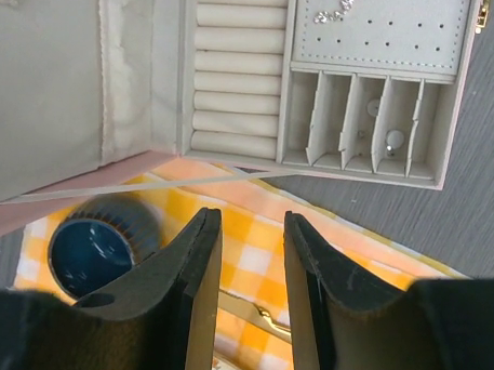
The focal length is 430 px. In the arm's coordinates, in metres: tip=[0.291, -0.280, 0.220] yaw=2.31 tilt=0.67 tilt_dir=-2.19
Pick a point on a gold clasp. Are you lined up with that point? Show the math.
Gold clasp: pixel (481, 23)
Where the gripper would land if lowered straight down: (286, 150)
Error right in the image ≈ 0.110 m
Error up in the image ≈ 0.077 m
Image right, in the arm's axes = (cos(yaw), sin(yaw)) = (cos(2.31), sin(2.31)) = (-0.674, 0.739)
Image up, in the arm's axes = (-sin(yaw), cos(yaw)) = (-0.739, -0.674)
Move = error right * image right + error up * image up = 0.110 * (-0.674, 0.739) + 0.077 * (-0.739, -0.674) = (-0.131, 0.029) m
Goal = tip + move = (0.291, -0.280) + (-0.131, 0.029) = (0.160, -0.251) m
Length of the move = sqrt((-0.131)^2 + 0.029^2) = 0.134 m
Lined up (within 0.02 m)? 0.134 >= 0.02, so no
